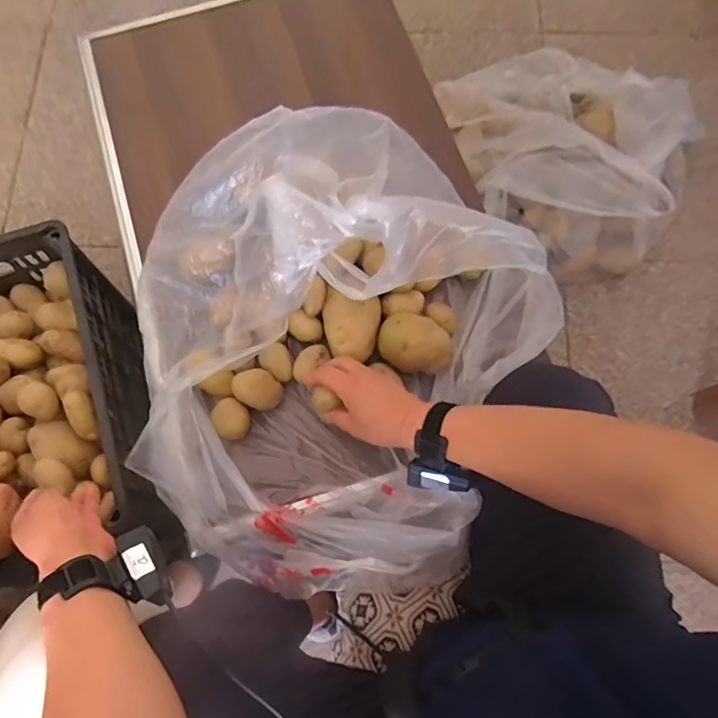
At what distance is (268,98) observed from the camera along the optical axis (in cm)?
91.6

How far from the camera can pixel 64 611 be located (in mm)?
358

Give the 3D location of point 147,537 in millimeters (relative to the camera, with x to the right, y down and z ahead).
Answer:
(-201, 170, 432)

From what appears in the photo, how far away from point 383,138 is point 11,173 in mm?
1000

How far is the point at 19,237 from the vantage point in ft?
2.495

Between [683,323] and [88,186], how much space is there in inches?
52.31

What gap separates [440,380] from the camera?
674 millimetres

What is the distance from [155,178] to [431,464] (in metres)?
0.657

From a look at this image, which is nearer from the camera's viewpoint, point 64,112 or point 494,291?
point 494,291

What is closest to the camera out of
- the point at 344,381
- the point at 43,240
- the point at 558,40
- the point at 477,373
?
the point at 344,381

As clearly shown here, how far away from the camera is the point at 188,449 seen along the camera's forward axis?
572 mm

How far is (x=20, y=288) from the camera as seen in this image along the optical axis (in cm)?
83.5

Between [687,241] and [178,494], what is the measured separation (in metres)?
1.186

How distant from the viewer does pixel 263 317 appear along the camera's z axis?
2.060 ft

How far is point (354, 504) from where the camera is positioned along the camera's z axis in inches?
24.93

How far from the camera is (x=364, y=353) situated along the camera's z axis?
0.670m

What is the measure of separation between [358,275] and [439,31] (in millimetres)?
1187

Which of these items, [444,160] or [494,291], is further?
[444,160]

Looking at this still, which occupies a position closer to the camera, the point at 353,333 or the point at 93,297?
the point at 353,333

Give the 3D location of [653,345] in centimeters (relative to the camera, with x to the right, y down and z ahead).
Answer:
(58.5, -1.7, 105.0)

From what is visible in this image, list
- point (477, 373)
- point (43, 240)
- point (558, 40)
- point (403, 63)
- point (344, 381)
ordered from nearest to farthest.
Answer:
point (344, 381), point (477, 373), point (43, 240), point (403, 63), point (558, 40)

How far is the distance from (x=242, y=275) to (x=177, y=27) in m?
0.642

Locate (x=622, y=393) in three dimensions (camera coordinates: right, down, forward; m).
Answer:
(0.518, 0.076, 1.020)
